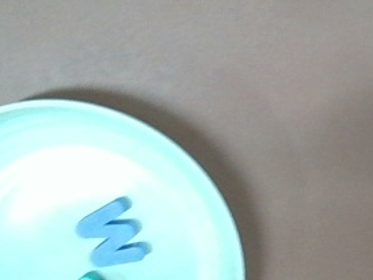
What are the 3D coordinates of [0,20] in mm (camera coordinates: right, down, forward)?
(-100, -65, 318)

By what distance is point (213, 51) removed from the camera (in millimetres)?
300

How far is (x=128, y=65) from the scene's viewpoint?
12.19 inches

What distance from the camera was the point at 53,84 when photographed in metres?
0.319

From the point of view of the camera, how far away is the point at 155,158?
303 millimetres

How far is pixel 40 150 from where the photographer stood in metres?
0.320

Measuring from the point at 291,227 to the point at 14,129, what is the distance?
166 mm

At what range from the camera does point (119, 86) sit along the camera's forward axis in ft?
1.026

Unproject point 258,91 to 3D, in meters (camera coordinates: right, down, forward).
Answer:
(0.041, -0.027, 0.300)

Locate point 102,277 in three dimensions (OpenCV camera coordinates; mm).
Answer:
(-50, 85, 333)

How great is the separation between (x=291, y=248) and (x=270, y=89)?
0.097m

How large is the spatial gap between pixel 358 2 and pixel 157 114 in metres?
0.130

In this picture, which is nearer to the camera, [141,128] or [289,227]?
[141,128]

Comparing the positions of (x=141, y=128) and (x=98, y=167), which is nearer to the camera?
(x=141, y=128)

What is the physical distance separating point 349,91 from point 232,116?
0.068 meters

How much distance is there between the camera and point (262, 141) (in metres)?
0.305

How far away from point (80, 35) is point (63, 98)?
0.122ft

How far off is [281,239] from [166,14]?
14.7 cm

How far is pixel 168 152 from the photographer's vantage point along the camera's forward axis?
0.292m

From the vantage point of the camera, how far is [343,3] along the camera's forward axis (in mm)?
282
